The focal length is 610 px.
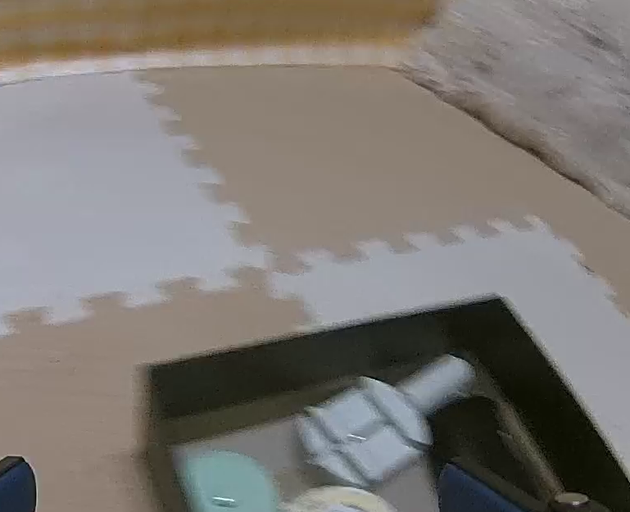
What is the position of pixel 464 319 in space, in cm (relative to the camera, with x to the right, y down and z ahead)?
(8.2, 3.3, 32.6)

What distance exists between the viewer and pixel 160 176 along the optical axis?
1.445 feet

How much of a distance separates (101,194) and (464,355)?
266mm

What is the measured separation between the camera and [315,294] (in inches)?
15.29

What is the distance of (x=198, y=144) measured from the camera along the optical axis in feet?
1.588

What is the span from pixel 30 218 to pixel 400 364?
0.835 feet

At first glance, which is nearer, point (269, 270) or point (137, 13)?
point (269, 270)

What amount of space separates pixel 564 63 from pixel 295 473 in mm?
502

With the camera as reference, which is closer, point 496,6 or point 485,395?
point 485,395

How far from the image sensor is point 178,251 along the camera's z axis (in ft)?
1.263

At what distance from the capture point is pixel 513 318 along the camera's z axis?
0.313 m

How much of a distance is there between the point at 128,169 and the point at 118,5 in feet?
0.592

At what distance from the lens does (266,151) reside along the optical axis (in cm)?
50.2

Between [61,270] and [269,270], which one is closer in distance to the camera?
[61,270]

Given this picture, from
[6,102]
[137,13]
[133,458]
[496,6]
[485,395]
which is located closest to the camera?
[133,458]

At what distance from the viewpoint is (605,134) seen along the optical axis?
1.886ft

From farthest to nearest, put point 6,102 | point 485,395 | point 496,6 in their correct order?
1. point 496,6
2. point 6,102
3. point 485,395

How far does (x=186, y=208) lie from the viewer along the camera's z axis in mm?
419

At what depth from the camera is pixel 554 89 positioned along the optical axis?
58.9cm

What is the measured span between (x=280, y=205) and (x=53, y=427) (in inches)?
9.41

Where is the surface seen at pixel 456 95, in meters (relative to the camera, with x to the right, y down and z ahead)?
(0.163, -0.183, 0.665)

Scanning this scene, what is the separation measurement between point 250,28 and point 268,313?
14.00 inches

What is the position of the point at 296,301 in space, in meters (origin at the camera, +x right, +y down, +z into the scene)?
(-0.011, 0.028, 0.379)
